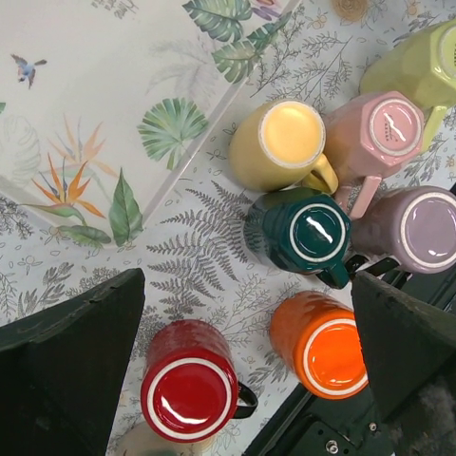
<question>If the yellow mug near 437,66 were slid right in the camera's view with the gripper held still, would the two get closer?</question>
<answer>no</answer>
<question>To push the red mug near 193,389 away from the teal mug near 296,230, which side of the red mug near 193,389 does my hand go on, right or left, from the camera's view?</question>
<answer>right</answer>
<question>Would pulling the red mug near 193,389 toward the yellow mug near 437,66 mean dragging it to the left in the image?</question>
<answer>no</answer>
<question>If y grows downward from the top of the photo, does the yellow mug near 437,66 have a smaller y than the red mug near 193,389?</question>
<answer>yes</answer>
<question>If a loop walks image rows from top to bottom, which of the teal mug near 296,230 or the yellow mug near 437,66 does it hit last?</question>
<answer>the teal mug</answer>
